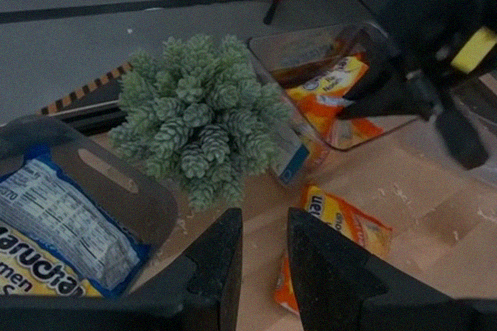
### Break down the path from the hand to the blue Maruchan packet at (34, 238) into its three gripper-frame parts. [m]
left by 0.141 m, down by 0.079 m, forward by 0.114 m

